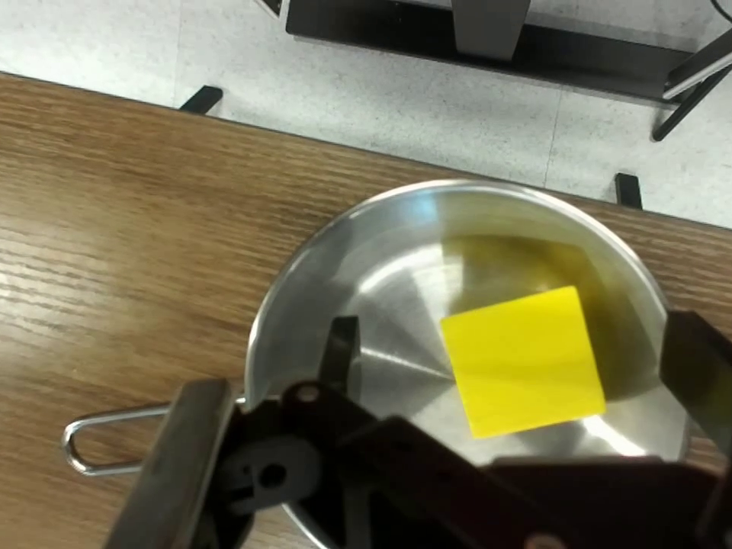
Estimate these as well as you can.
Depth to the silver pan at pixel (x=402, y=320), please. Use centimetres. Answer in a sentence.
The silver pan at pixel (x=402, y=320) appears at a camera distance of 19 centimetres.
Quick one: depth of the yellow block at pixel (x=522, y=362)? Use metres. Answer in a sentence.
The distance between the lens and the yellow block at pixel (x=522, y=362) is 0.17 metres.
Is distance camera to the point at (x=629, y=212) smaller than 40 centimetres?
yep
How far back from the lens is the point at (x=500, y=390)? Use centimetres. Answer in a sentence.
The z-distance from the camera to the point at (x=500, y=390) is 17 centimetres.
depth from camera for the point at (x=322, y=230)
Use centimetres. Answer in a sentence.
The z-distance from the camera to the point at (x=322, y=230) is 17 centimetres.
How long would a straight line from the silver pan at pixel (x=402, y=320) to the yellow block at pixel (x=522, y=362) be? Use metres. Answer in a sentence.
Measured in 3D, the distance from the silver pan at pixel (x=402, y=320) to the yellow block at pixel (x=522, y=362) is 0.04 metres.
